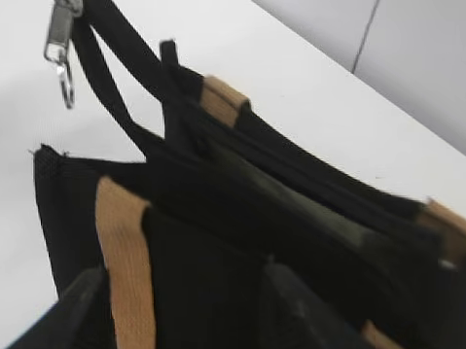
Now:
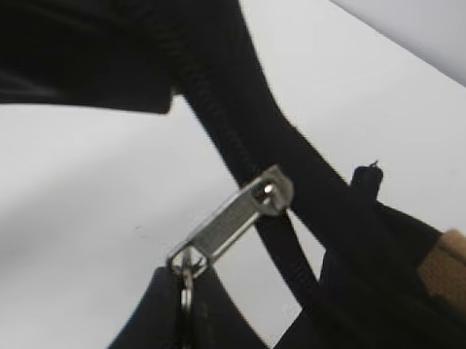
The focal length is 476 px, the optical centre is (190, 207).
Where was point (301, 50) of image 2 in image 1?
[180, 10]
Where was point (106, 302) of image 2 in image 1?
[11, 202]
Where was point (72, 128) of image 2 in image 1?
out of view
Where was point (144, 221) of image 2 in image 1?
[44, 141]
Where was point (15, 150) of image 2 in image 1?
out of view
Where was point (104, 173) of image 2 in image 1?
[10, 105]
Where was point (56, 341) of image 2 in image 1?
out of view
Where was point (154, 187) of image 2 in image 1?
[53, 115]
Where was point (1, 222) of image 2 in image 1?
out of view
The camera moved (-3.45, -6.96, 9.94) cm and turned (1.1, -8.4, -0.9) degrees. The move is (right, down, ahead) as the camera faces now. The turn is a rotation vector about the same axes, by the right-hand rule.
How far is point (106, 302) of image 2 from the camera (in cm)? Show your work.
In image 1: (11, 202)
Lens distortion: small
Without the rotation = (11, 202) rotated by (-1.1, 8.4, 0.9) degrees = (87, 209)
Parallax in y = 209 − 302 = -93 px
Pixels from centre = 209 − 207 = 2 px
Depth = (focal length × move down − pixels from centre × move ahead) / parallax = (476 × (-6.96) − 2 × 9.94) / (-93) = (-3312.96 − 19.88) / (-93) = -3332.84 / (-93) = 35.8 cm
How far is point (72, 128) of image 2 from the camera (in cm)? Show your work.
In image 1: out of view, so can't triangulate
Depth ≈ 47.2 cm
